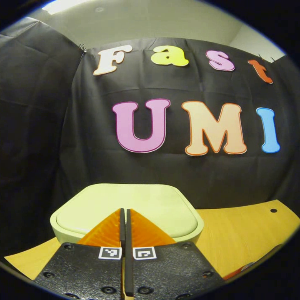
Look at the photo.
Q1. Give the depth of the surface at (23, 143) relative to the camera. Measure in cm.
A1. 37 cm

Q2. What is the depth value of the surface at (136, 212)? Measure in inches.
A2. 5 in

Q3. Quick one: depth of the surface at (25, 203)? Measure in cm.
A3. 37 cm

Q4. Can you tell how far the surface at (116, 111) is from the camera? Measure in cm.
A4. 67 cm

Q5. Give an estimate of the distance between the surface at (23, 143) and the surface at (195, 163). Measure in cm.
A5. 81 cm

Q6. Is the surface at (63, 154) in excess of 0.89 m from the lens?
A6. No

